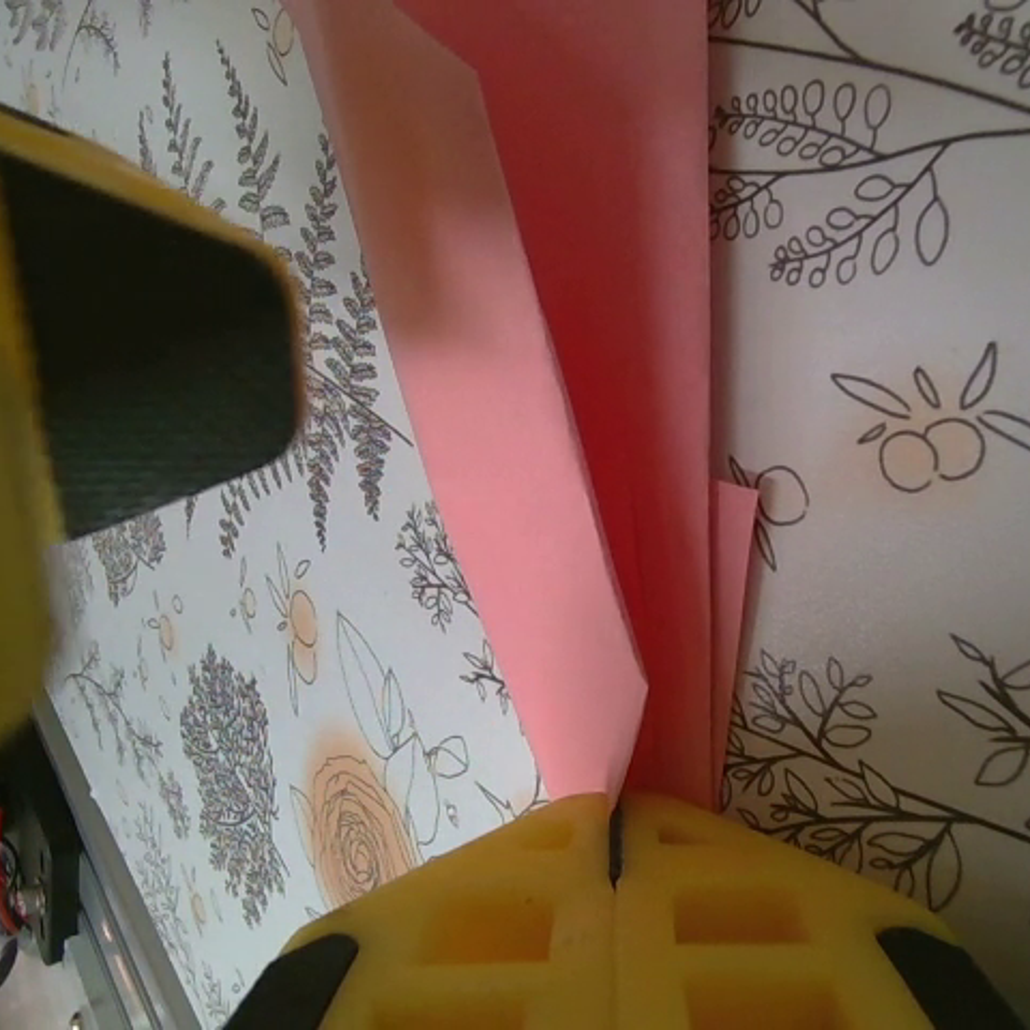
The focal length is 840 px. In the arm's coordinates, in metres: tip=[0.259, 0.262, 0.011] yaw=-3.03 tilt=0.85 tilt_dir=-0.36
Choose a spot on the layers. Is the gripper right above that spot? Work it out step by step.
Layers: pixel (578, 322)
Going straight down, the gripper lands at: (638, 822)
Gap right in the picture ~ -0.001 m
Gap up in the picture ~ 0.055 m
Picture right, in the arm's axes = (cos(yaw), sin(yaw)) = (cos(-3.03), sin(-3.03)) = (-0.994, -0.111)
Picture up, in the arm's axes = (-sin(yaw), cos(yaw)) = (0.111, -0.994)
Move = gap right * picture right + gap up * picture up = -0.001 * (-0.994, -0.111) + 0.055 * (0.111, -0.994) = (0.007, -0.055) m
New position = tip + move = (0.259, 0.262) + (0.007, -0.055) = (0.266, 0.207) m
Distance to move = sqrt(0.007**2 + (-0.055)**2) = 0.055 m
Lined up (within 0.02 m)? 0.055 >= 0.02, so no
